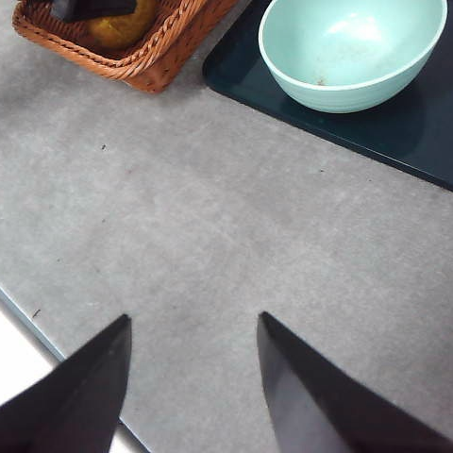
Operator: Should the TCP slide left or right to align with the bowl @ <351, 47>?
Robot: Right.
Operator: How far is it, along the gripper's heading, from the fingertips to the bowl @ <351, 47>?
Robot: 269 mm.
